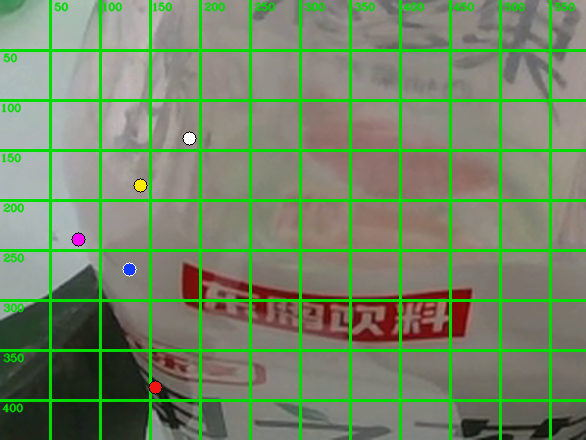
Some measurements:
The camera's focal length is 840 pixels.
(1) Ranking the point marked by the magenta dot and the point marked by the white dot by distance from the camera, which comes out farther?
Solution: the point marked by the magenta dot
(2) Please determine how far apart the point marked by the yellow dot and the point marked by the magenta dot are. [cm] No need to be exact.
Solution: 26 cm
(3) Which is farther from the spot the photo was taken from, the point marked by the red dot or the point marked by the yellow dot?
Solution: the point marked by the red dot
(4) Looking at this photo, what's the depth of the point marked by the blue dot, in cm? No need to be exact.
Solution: 9 cm
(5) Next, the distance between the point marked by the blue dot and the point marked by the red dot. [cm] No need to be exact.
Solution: 3 cm
